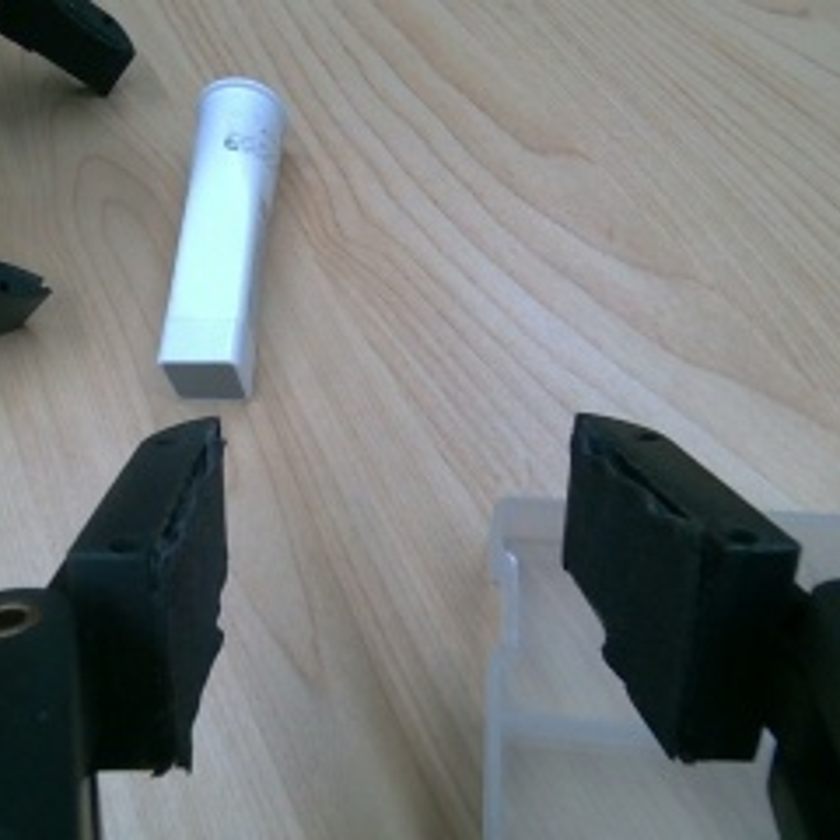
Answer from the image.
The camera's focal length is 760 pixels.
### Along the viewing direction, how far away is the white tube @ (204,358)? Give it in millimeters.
Roughly 168 mm from the viewpoint.

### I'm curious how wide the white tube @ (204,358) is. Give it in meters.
Just about 0.019 m.

